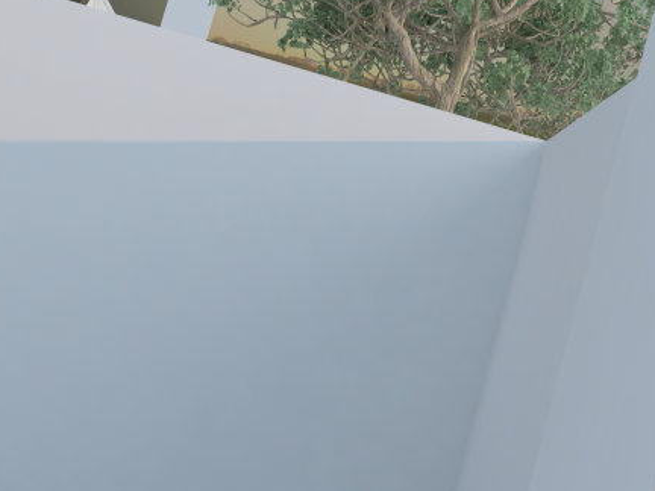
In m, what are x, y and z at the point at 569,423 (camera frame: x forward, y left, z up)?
(2.81, -0.51, -0.38)

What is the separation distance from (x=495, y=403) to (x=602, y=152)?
1318 mm

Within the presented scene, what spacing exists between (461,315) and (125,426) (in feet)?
5.17

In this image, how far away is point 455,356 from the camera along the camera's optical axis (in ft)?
20.0

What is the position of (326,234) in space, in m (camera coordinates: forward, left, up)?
(6.12, 0.00, 0.05)

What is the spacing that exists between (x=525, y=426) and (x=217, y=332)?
1.77m

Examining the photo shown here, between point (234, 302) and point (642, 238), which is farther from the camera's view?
point (234, 302)

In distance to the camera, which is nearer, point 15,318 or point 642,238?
point 642,238

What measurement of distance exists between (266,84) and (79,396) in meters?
1.62

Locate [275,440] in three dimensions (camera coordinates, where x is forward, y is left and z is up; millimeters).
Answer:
(6058, 229, -873)

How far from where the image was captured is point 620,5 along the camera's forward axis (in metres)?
13.7

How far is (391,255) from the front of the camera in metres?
6.12

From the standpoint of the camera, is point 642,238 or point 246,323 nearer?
point 642,238

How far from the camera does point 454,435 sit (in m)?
6.08

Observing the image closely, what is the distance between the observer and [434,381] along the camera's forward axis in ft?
20.0

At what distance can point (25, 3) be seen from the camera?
614 cm

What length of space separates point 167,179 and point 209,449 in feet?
4.00

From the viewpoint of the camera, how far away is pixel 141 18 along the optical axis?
35.8 feet

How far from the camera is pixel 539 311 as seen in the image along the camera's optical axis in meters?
5.17

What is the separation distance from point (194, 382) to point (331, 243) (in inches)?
34.2

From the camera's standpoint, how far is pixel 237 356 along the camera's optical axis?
608 cm
